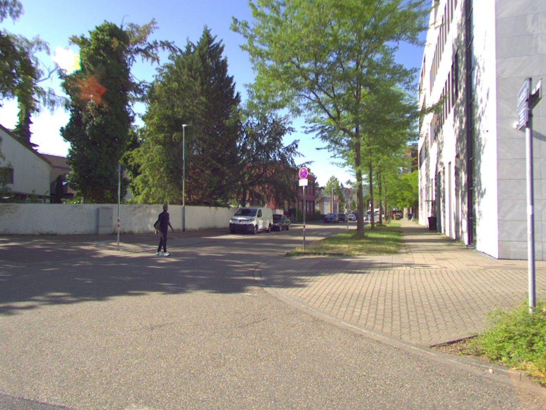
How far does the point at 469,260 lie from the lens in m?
11.8

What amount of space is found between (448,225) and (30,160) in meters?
34.7

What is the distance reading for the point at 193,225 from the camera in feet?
93.9

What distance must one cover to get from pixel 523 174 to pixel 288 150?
26.8 m

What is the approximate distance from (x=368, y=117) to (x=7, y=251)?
14528 millimetres

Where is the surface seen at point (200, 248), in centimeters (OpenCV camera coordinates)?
(-326, 188, 1790)

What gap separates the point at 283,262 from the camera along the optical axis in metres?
12.8

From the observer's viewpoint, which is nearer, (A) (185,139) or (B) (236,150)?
(A) (185,139)

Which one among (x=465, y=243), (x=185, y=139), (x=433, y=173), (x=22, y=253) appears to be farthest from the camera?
(x=433, y=173)

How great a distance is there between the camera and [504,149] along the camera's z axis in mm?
12263

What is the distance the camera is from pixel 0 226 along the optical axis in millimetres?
19348

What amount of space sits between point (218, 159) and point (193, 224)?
9756 mm

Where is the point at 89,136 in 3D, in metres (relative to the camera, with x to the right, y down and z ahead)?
(-9.83, -3.54, 21.10)

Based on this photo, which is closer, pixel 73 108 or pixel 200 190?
pixel 73 108

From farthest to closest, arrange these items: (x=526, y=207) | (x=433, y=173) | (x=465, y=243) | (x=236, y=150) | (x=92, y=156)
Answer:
1. (x=433, y=173)
2. (x=236, y=150)
3. (x=92, y=156)
4. (x=465, y=243)
5. (x=526, y=207)

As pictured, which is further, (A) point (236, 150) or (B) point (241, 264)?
(A) point (236, 150)

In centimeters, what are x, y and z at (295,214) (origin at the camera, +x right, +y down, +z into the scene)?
(311, 130, 5777)

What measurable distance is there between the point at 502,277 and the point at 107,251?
1294 centimetres

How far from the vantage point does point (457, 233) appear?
21.4 meters

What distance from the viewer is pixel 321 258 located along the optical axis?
13.6 m

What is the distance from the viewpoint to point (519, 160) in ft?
39.8

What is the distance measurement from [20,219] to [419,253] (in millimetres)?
18505

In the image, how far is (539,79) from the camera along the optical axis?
4.09 meters
